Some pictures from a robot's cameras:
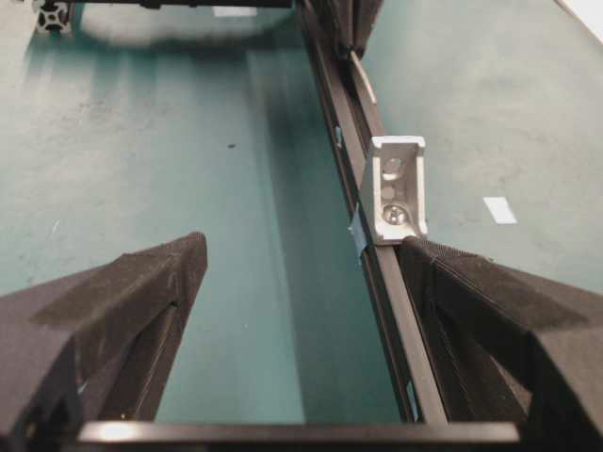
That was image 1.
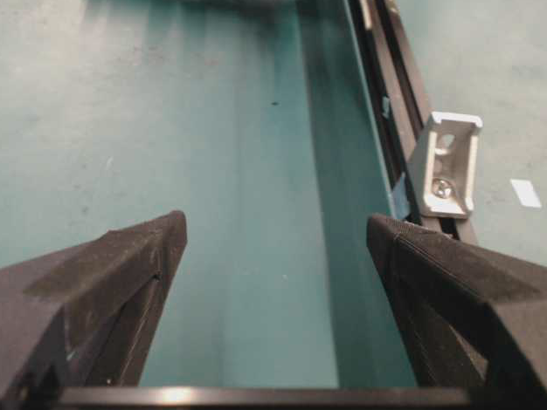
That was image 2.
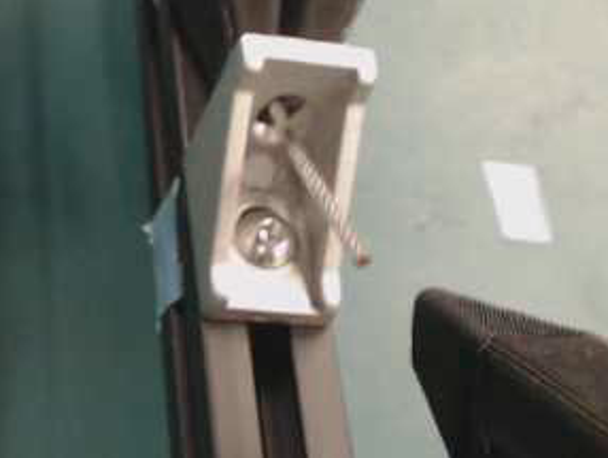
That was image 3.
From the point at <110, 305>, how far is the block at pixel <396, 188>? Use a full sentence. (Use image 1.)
The block at pixel <396, 188> lies at a distance from the point at <110, 305> of about 15 cm.

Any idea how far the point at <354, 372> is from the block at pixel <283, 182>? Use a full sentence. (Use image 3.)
The Euclidean distance from the point at <354, 372> to the block at pixel <283, 182> measures 5 cm.

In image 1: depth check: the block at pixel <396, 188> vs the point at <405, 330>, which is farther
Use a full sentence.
Between the block at pixel <396, 188> and the point at <405, 330>, the greater distance from the camera belongs to the block at pixel <396, 188>.

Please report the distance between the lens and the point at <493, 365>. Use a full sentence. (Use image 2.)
The point at <493, 365> lies at roughly 10 cm from the camera.

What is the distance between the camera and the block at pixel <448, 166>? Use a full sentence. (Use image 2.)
Seen from the camera, the block at pixel <448, 166> lies at a depth of 22 cm.

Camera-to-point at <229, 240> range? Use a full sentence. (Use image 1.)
The point at <229, 240> has a depth from the camera of 26 cm.

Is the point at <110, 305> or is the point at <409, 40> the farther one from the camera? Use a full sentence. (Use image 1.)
Between the point at <110, 305> and the point at <409, 40>, the one lying at greater depth is the point at <409, 40>.

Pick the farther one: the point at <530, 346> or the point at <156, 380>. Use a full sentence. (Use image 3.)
Given the point at <530, 346> and the point at <156, 380>, the farther one from the lens is the point at <156, 380>.

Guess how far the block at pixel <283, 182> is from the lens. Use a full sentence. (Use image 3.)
The block at pixel <283, 182> sits 20 cm from the camera.

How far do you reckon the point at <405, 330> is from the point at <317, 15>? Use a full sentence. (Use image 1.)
The straight-line distance between the point at <405, 330> and the point at <317, 15> is 21 cm.

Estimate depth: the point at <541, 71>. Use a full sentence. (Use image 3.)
The point at <541, 71> lies at roughly 30 cm from the camera.

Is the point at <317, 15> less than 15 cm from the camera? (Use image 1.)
No.

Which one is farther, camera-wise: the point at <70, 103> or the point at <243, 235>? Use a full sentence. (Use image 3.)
Of the point at <70, 103> and the point at <243, 235>, the one sitting further away is the point at <70, 103>.

